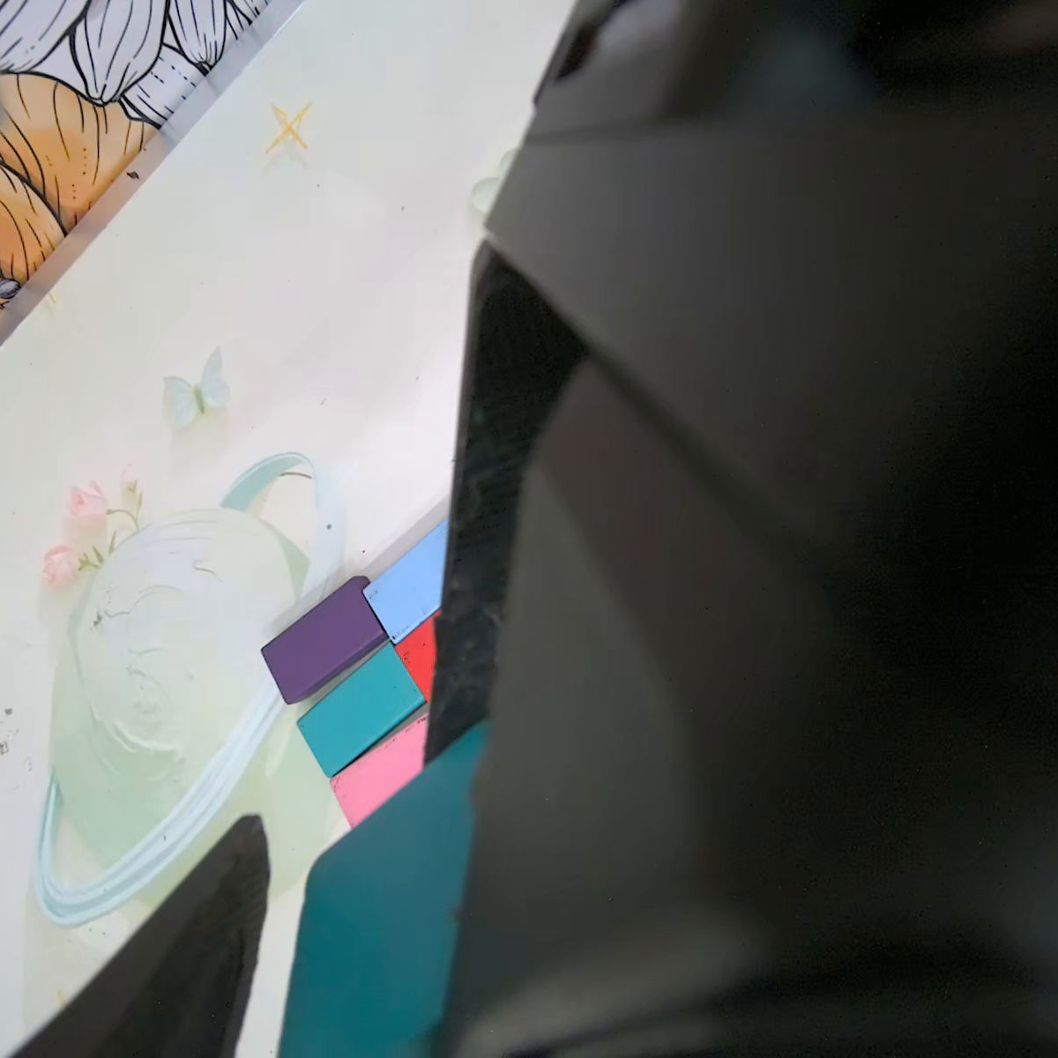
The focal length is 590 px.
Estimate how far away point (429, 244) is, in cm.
30.5
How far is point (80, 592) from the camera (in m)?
0.35
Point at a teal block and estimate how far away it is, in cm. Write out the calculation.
Location: (373, 699)
Edges: (312, 750), (408, 671)
Size in the image = √((408 - 312)² + (750 - 671)²) = 124 px
Actual size ≈ 5.9 cm
Depth = focal length · actual size / size in the image = 590 · 5.9 / 124 = 28.1 cm
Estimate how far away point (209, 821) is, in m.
0.31
